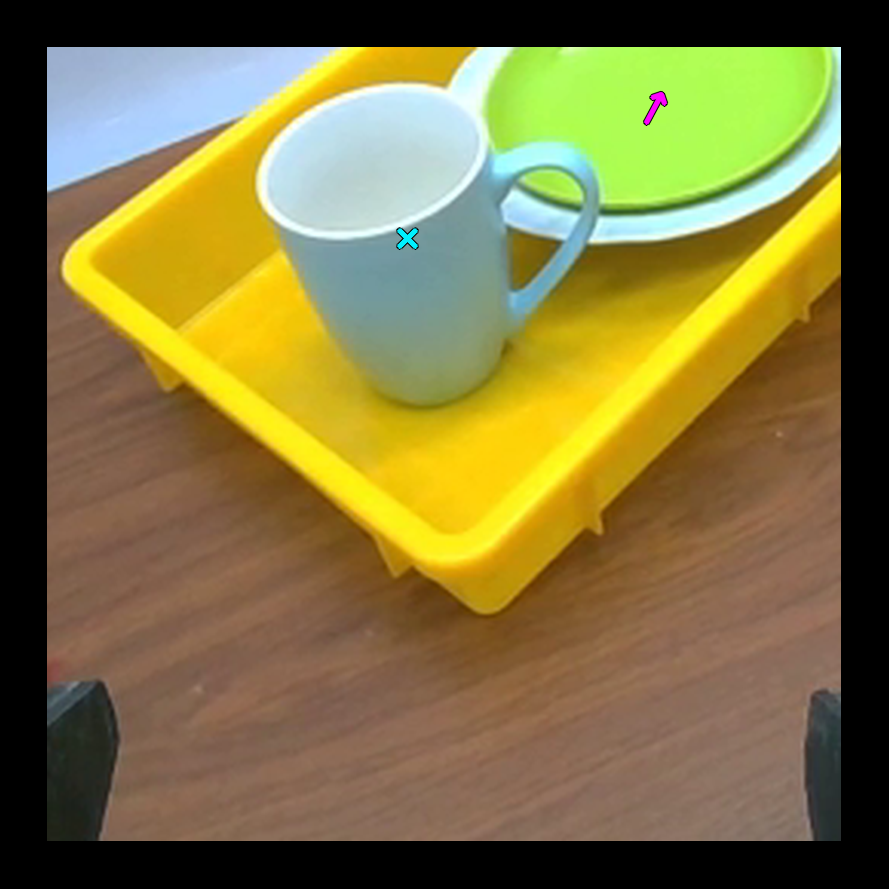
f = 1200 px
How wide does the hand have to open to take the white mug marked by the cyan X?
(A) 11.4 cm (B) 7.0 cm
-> (A) 11.4 cm
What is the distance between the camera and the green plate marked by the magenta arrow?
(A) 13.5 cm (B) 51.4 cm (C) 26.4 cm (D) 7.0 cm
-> (B) 51.4 cm
